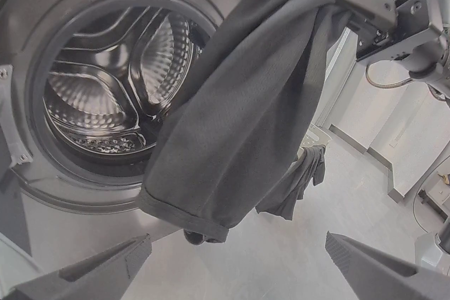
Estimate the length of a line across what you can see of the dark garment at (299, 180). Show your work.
Real span ~ 34.9 cm
Edge pixels: (272, 214), (324, 150)
Span in pixels = sqrt((324 - 272)**2 + (214 - 150)**2) = 82 px
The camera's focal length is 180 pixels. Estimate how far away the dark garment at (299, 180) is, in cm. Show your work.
Depth = focal length * real span / span in pixels = 180 * 34.9 / 82 = 76.6 cm
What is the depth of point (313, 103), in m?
0.128
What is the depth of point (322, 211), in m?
0.931
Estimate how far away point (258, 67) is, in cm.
11.0
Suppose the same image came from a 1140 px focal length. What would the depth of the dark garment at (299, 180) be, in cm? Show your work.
Depth = focal length * real span / span in pixels = 1140 * 34.9 / 82 = 485.2 cm
